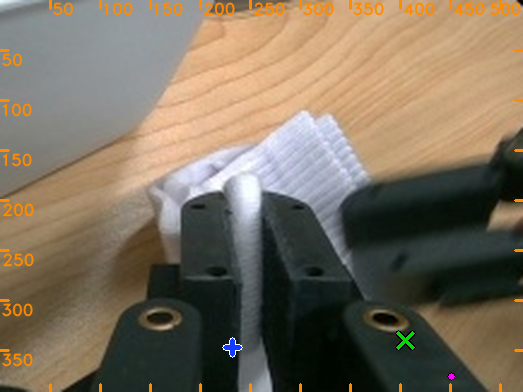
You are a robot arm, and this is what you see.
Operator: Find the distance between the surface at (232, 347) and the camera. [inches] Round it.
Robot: The photo places the surface at (232, 347) at a depth of 3 inches.
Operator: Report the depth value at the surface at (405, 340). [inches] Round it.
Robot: The surface at (405, 340) has a depth from the camera of 3 inches.
